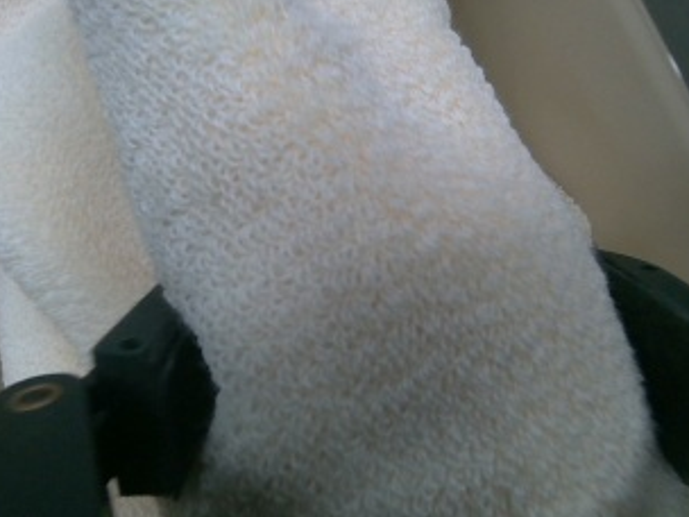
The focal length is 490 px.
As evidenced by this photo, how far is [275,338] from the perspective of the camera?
66mm

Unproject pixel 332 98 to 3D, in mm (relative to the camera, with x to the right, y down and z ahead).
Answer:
(-2, -22, 69)

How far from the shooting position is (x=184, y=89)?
0.066 m

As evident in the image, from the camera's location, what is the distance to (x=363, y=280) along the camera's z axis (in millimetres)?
65

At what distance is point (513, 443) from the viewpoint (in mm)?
66

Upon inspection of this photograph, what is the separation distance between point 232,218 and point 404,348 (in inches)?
1.14

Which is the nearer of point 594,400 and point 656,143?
point 594,400

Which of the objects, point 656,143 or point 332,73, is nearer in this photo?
point 332,73

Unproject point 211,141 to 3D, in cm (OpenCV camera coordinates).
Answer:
(-1.8, -1.6, 6.6)

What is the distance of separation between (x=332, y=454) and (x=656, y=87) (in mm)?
95

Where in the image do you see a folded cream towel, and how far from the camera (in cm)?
(356, 243), 6.6 cm

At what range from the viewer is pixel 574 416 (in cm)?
6.8

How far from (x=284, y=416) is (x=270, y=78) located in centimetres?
4.6

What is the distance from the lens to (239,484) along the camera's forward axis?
69 millimetres

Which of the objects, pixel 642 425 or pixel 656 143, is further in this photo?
pixel 656 143

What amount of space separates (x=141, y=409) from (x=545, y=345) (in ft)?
0.185

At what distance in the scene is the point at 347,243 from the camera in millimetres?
66

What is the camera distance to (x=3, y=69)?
100 millimetres
